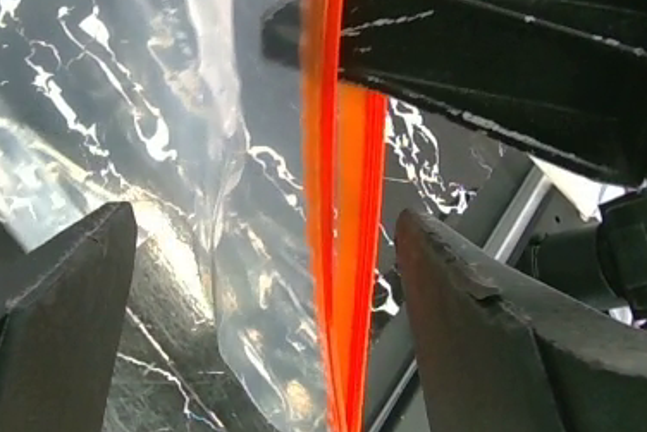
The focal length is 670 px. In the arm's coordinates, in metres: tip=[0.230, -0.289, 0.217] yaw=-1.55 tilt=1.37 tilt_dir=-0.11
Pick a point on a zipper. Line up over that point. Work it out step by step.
Zipper: at (345, 155)
Spot straight below the gripper: (22, 354)
Gap right in the image ≈ 0.010 m
Gap up in the image ≈ 0.015 m
Image right, in the arm's axes = (cos(yaw), sin(yaw)) = (cos(-1.55), sin(-1.55)) = (0.021, -1.000)
Image up, in the arm's axes = (-sin(yaw), cos(yaw)) = (1.000, 0.021)
Move = gap right × image right + gap up × image up = 0.010 × (0.021, -1.000) + 0.015 × (1.000, 0.021) = (0.015, -0.010) m
Goal = tip + move = (0.230, -0.289) + (0.015, -0.010) = (0.245, -0.299) m
Length of the move = √(0.015² + (-0.010)²) = 0.018 m
Lined up before moving (within 0.02 m)? 0.018 < 0.02, so yes
